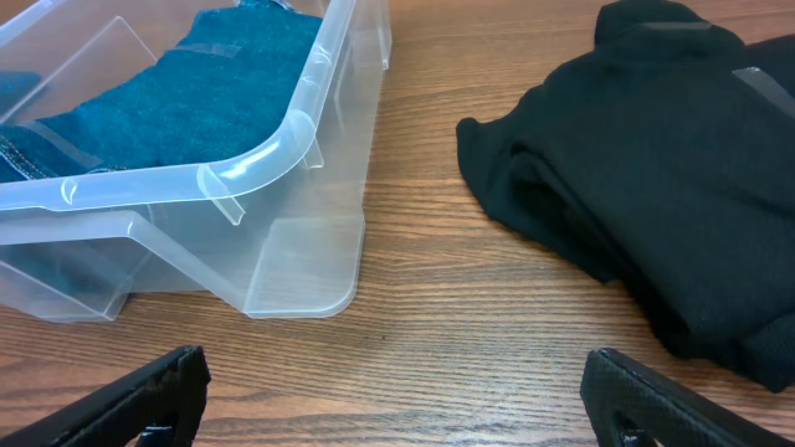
Q1. The gripper needs to line up with the container at column 112, row 215; what side-to-side move does that take in mm?
A1. 112 to the left

Q2. How much reach is still needed along the approach axis to get level with the container at column 112, row 215 in mm? Digits only.
A2. 72

Q3. Using the camera on my hand, how far up or down is the container at column 112, row 215 from where I point in mm?
A3. 8 up

